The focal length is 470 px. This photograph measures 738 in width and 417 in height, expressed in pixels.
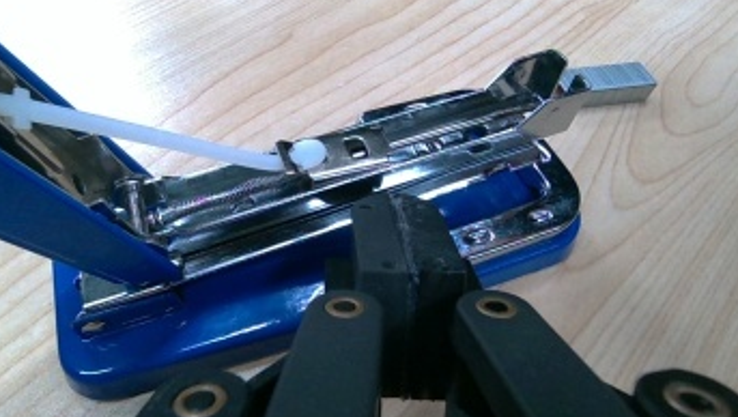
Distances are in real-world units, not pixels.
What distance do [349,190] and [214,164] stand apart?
5.6 cm

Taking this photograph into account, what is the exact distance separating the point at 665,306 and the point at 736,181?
0.060m

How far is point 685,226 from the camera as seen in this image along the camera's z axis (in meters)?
0.142

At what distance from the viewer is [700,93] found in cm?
18.1

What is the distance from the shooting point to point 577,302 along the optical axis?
0.124 m

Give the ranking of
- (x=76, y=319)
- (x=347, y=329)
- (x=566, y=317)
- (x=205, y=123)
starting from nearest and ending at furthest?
1. (x=347, y=329)
2. (x=76, y=319)
3. (x=566, y=317)
4. (x=205, y=123)

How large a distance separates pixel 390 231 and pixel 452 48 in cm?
12.8

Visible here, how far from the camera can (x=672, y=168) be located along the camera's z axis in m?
0.156

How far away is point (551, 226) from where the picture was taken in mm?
117

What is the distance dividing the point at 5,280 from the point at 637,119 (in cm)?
20.1

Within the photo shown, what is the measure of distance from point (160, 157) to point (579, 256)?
12.6 centimetres

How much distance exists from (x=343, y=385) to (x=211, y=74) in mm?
144

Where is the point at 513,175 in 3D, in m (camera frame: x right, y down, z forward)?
(0.038, -0.009, 0.128)

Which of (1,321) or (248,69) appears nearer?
(1,321)

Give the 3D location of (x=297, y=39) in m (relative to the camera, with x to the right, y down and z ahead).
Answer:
(-0.028, -0.065, 0.181)

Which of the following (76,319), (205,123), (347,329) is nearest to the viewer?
(347,329)

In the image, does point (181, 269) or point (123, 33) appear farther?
point (123, 33)

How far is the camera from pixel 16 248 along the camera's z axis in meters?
0.118

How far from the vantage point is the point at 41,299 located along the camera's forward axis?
11.0 centimetres

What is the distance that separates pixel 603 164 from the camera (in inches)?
6.10

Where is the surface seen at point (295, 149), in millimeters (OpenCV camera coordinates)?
(-16, -13, 102)

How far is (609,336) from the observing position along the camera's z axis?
0.119m

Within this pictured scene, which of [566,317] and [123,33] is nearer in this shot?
[566,317]
